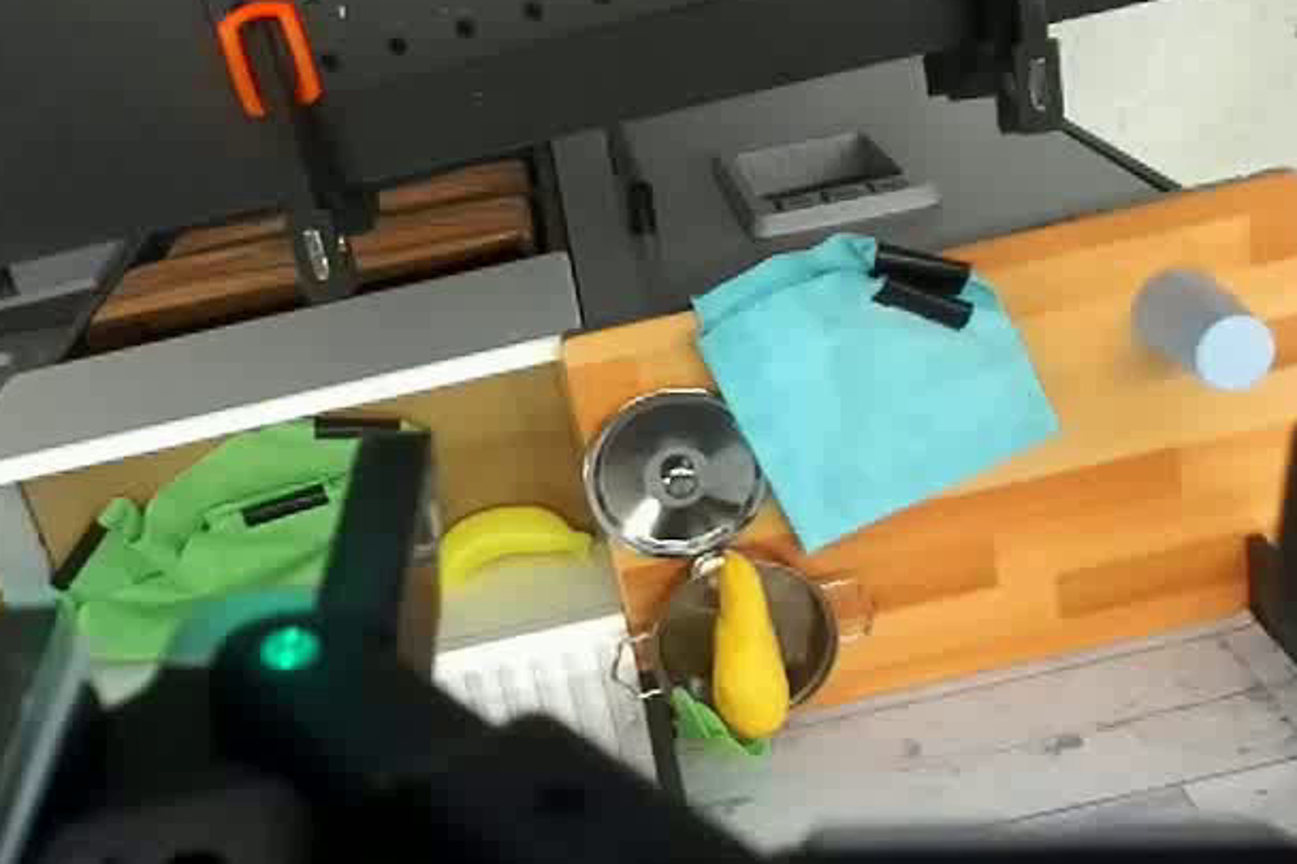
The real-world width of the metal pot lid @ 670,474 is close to 9 centimeters.
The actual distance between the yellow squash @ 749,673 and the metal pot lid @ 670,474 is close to 11 centimeters.
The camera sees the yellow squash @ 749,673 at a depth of 80 centimeters.
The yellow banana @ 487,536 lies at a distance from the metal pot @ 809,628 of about 21 centimeters.
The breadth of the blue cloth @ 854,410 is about 14 centimeters.
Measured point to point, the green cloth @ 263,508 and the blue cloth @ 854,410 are 36 centimeters apart.
